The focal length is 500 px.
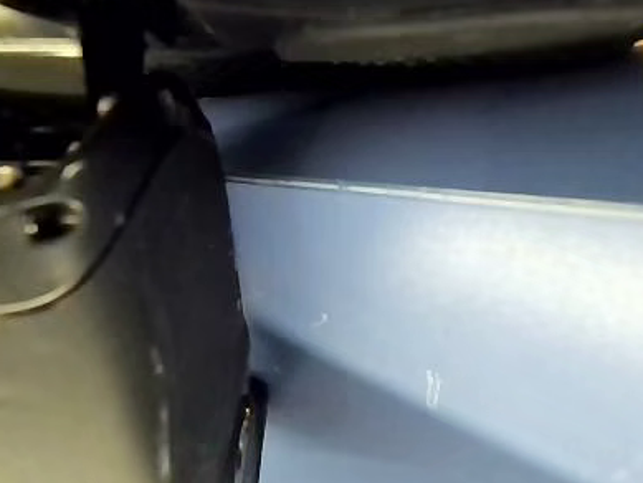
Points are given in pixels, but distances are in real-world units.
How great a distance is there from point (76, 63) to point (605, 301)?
0.158 feet

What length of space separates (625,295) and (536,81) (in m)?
0.033

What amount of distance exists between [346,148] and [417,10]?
18mm

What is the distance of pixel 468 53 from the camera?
62mm

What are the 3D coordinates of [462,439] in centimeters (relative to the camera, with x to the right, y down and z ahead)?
(1.5, 2.1, 5.6)

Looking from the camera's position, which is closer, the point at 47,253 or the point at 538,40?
the point at 47,253

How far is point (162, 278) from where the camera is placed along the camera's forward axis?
45mm

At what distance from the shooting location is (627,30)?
0.053 meters

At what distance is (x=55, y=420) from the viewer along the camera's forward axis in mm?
46

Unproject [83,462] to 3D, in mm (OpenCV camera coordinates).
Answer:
(-23, 21, 49)

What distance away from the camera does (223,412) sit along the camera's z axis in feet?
0.199

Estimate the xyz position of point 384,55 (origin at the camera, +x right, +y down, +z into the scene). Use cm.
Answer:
(0.8, -2.3, 6.2)

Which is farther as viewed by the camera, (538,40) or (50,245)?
(538,40)

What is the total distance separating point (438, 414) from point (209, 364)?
26 mm

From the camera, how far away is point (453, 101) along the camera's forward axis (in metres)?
0.063

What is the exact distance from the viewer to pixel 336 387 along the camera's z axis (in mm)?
64

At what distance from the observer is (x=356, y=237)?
2.17 inches

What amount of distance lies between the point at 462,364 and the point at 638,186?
0.023 meters

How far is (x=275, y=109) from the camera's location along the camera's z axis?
0.075 m
